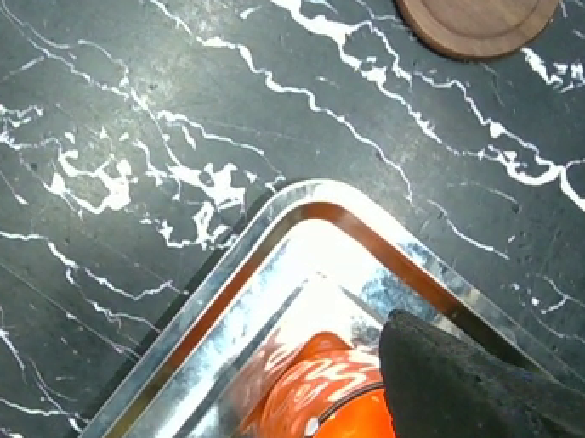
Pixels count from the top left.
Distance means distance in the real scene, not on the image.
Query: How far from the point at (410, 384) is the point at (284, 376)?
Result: 21.0 centimetres
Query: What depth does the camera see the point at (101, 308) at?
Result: 32.5 centimetres
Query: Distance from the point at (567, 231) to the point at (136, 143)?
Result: 23.1 centimetres
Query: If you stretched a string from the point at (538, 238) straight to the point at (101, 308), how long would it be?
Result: 23.1 centimetres
